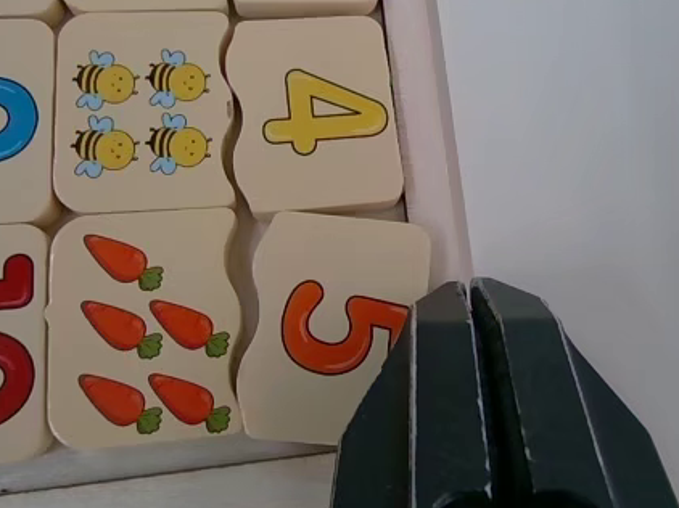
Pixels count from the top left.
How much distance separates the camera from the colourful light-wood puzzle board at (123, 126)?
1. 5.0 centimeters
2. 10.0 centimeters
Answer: 2
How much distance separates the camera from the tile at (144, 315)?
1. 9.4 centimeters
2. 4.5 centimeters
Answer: 1
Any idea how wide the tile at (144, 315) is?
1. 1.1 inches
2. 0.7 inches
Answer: 1
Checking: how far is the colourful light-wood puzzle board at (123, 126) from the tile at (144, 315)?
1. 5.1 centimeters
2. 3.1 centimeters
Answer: 2
